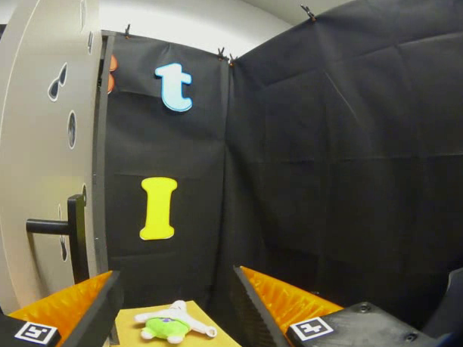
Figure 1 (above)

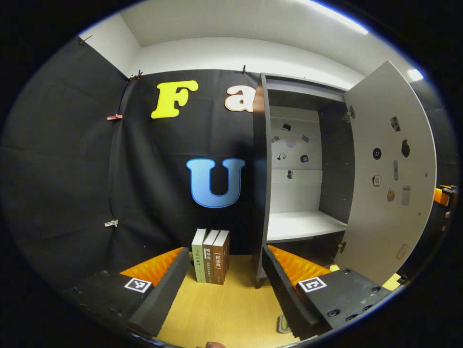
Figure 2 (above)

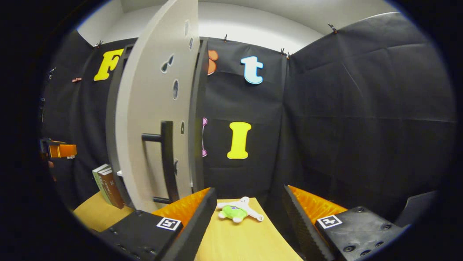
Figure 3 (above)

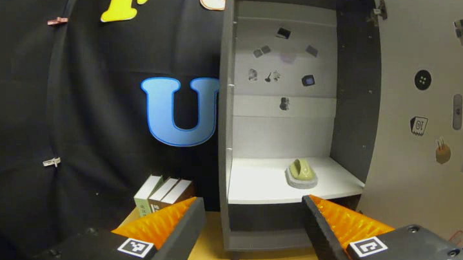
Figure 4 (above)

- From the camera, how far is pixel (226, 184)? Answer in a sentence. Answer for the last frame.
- From where the picture was taken, pixel (226, 184) is about 422 mm away.
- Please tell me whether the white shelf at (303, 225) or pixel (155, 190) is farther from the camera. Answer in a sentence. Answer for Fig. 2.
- Of the pair the white shelf at (303, 225) and pixel (155, 190), the one farther out is pixel (155, 190).
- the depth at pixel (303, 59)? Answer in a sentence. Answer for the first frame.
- Seen from the camera, pixel (303, 59) lies at a depth of 831 mm.
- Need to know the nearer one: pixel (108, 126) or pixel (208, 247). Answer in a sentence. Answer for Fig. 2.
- Pixel (108, 126) and pixel (208, 247) differ in depth, and the closer of them is pixel (208, 247).
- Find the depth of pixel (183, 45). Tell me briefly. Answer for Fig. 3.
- The camera sees pixel (183, 45) at a depth of 261 mm.
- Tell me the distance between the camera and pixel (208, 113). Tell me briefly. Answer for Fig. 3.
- In camera coordinates, pixel (208, 113) has a depth of 882 mm.
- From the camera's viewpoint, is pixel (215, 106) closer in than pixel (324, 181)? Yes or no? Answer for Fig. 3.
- no
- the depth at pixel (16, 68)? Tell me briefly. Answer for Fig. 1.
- From the lens, pixel (16, 68) is about 85 mm away.
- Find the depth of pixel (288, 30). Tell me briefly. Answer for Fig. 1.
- Pixel (288, 30) has a depth from the camera of 869 mm.
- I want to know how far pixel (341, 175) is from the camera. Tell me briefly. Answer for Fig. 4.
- The camera sees pixel (341, 175) at a depth of 531 mm.
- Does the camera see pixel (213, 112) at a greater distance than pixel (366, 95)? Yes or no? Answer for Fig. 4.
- yes
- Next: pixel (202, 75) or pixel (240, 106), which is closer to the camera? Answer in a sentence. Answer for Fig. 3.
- Of pixel (240, 106) and pixel (202, 75), the one nearer the lens is pixel (202, 75).
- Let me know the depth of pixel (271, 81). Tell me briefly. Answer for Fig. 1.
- From the lens, pixel (271, 81) is about 961 mm away.
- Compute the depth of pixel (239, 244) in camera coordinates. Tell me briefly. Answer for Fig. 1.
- Looking through the camera, pixel (239, 244) is about 1026 mm away.
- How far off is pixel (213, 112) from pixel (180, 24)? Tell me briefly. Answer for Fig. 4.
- Between pixel (180, 24) and pixel (213, 112), the distance is 435 mm.
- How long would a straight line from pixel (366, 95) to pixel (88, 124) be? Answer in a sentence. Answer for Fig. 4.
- Measured in 3D, the distance from pixel (366, 95) to pixel (88, 124) is 1018 mm.
